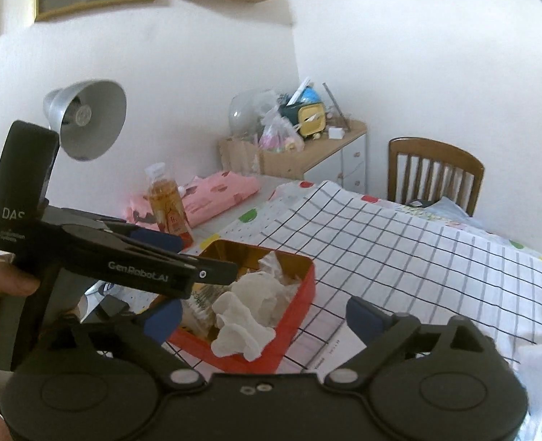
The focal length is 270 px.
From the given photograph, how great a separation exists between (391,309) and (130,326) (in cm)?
37.2

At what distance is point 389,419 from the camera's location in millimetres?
38

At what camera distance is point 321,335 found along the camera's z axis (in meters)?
0.339

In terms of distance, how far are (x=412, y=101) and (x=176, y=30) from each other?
3.170 ft

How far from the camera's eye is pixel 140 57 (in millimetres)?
627

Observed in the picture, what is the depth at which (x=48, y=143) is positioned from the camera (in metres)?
0.105

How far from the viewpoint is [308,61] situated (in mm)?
1166

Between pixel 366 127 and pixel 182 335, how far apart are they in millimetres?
1185

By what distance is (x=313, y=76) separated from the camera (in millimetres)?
1196

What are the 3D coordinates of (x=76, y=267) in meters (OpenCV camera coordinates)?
(-0.108, 0.024, 0.119)

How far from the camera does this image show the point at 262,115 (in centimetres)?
78.7

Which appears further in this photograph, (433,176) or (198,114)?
(433,176)

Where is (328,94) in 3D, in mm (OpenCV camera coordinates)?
(263, -572, 1111)

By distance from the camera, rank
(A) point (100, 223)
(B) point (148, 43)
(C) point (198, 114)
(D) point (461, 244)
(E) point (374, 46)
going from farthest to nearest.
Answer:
(E) point (374, 46), (C) point (198, 114), (B) point (148, 43), (D) point (461, 244), (A) point (100, 223)

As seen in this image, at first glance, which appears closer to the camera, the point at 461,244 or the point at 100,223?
the point at 100,223

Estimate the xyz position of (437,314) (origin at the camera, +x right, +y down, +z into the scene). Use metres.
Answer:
(0.249, 0.135, 0.327)

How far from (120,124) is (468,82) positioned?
3.915 feet

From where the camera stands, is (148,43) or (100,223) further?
(148,43)

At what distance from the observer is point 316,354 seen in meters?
0.313

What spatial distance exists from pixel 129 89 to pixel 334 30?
36.98 inches

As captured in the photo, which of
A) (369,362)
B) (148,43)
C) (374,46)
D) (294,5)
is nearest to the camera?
(369,362)

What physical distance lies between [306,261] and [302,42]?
3.943ft

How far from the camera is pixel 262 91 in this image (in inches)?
36.28
